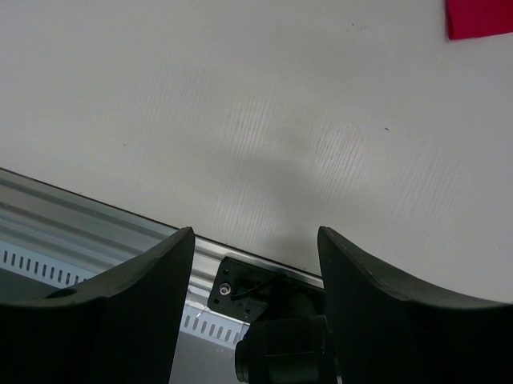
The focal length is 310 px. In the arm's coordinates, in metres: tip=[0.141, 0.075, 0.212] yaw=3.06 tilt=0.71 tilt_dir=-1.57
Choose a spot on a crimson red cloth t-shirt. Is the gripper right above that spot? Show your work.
Crimson red cloth t-shirt: pixel (470, 18)
Spot straight below the gripper: (271, 179)
Offset right in the image: about 0.191 m
Offset up in the image: about 0.158 m
Image right, in the arm's axes = (cos(yaw), sin(yaw)) = (cos(3.06), sin(3.06)) = (-0.997, 0.082)
Image up, in the arm's axes = (-sin(yaw), cos(yaw)) = (-0.082, -0.997)
Move = offset right * image right + offset up * image up = 0.191 * (-0.997, 0.082) + 0.158 * (-0.082, -0.997) = (-0.203, -0.142) m
Target = tip + move = (0.141, 0.075) + (-0.203, -0.142) = (-0.062, -0.067) m
Distance to move = sqrt((-0.203)^2 + (-0.142)^2) = 0.248 m
Lined up (within 0.02 m)? 0.248 >= 0.02, so no
